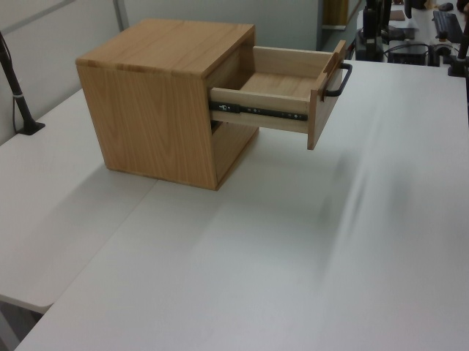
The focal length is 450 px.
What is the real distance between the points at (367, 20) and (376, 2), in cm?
4.8
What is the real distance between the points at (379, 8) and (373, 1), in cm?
3.0
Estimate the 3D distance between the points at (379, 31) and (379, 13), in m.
0.098
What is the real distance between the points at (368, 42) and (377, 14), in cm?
6.0
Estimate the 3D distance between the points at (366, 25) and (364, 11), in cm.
2.9
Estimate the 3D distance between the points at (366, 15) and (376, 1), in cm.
4.4
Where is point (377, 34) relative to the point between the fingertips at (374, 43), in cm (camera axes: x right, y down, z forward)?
1.7, -2.9, 2.7
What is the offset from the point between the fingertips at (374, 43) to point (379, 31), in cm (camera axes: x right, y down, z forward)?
1.8, -3.6, 2.0
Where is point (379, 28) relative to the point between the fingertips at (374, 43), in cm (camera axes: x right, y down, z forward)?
1.9, -4.1, 1.5
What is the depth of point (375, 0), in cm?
95.3
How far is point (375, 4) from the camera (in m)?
0.959
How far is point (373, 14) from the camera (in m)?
0.942
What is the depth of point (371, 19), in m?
0.949
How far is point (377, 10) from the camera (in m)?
0.980
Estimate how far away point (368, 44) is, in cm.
99.9
